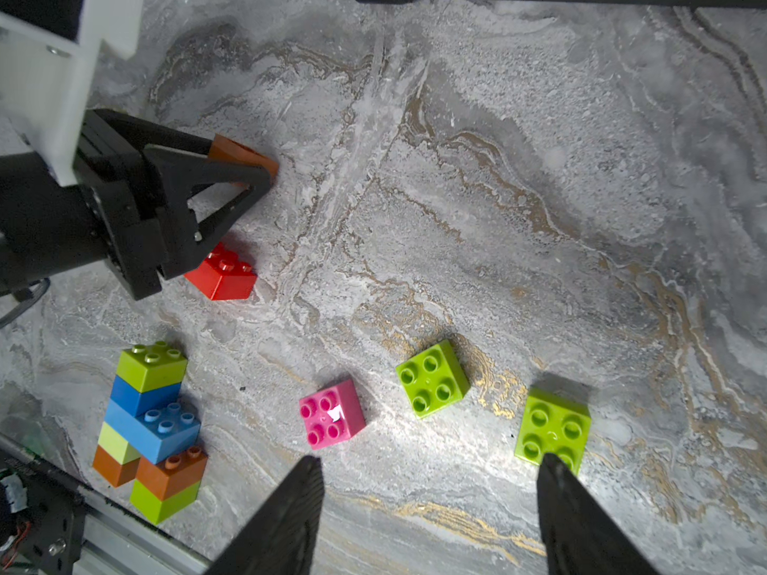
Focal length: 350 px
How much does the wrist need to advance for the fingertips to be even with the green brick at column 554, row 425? Approx. 67 millimetres.
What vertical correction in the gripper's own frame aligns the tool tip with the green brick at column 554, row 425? Down: 57 millimetres.
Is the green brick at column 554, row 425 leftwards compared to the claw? No.
